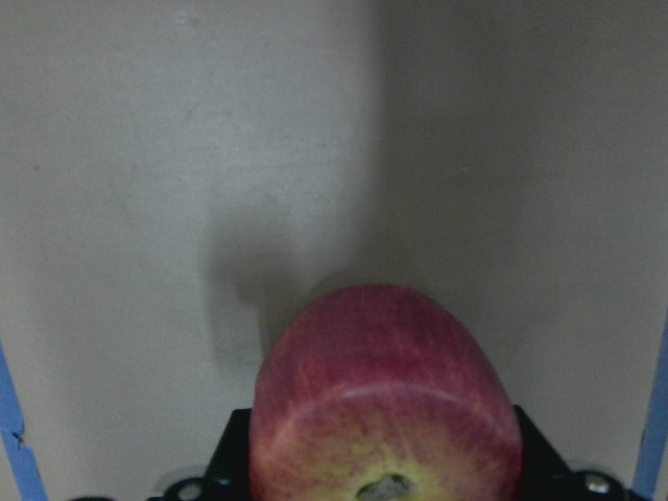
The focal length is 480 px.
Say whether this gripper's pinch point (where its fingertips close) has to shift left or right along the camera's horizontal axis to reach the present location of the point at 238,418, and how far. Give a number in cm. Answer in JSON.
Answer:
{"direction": "left", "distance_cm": 4.1}

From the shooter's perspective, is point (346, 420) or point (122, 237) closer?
point (346, 420)

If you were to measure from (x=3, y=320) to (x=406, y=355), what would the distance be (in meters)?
0.13

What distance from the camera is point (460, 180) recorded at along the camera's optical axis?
14.9 cm

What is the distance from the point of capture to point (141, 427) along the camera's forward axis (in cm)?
17.6

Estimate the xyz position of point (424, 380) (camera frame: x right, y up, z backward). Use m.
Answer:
(0.021, -0.030, -0.115)

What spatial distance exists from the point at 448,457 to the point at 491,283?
6.5cm

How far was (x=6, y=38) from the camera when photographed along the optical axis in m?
0.13

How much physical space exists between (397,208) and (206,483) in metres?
0.09

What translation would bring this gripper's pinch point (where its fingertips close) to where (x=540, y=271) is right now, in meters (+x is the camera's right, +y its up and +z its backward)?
(0.055, 0.051, 0.000)

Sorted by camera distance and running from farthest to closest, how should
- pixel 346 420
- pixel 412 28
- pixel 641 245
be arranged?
pixel 641 245
pixel 412 28
pixel 346 420

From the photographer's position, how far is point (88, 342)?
16.4 centimetres

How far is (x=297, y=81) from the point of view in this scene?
0.453ft

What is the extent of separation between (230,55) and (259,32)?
0.01 metres

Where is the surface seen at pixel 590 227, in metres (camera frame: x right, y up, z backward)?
(0.081, 0.008, -0.156)

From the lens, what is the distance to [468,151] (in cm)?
14.6

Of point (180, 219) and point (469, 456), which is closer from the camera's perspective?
point (469, 456)

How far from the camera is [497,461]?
4.61 inches

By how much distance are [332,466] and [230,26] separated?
4.62 inches

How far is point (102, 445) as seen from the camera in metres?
0.18

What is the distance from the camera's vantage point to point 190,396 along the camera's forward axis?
0.17m

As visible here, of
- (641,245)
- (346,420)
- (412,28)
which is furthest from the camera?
(641,245)

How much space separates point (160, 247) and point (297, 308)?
0.158ft

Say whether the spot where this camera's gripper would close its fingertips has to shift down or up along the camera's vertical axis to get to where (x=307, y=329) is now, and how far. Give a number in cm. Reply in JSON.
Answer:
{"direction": "up", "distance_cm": 3.5}

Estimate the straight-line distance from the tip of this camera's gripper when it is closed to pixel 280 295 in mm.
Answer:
53

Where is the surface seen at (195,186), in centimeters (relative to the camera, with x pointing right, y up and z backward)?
(-4.3, 2.0, -14.7)
